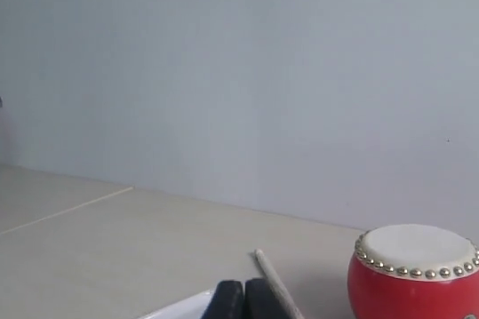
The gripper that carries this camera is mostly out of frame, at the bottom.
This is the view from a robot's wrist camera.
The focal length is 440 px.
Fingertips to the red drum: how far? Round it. 0.34 m
